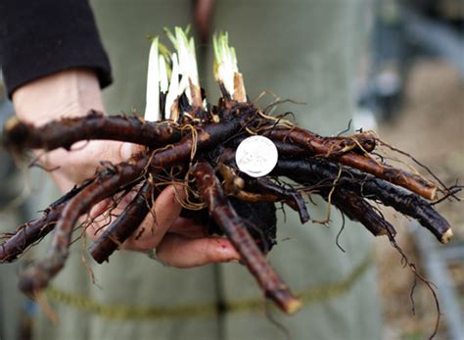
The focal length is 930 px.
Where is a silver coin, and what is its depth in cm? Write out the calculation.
Position in the image: (256, 156)
Edge pixels: (235, 161), (276, 151)
Span in pixels = √((276 - 235)² + (161 - 151)²) = 42 px
True span ≈ 2.4 cm
Distance from the camera = focal length · true span / span in pixels = 930 · 2.4 / 42 = 53.1 cm
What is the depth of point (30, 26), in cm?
59.5
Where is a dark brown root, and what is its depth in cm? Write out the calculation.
Position in the image: (243, 238)
Edge pixels: (196, 166), (292, 313)
Span in pixels = √((292 - 196)² + (313 - 166)²) = 176 px
True span ≈ 9.1 cm
Distance from the camera = focal length · true span / span in pixels = 930 · 9.1 / 176 = 48.1 cm
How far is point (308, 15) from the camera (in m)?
0.775
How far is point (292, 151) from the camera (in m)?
0.549
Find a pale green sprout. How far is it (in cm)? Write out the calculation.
Position in the image: (170, 74)
Edge pixels: (160, 119), (181, 28)
Span in pixels = √((181 - 160)² + (119 - 28)²) = 93 px
True span ≈ 5.9 cm
Distance from the camera = focal length · true span / span in pixels = 930 · 5.9 / 93 = 59.0 cm
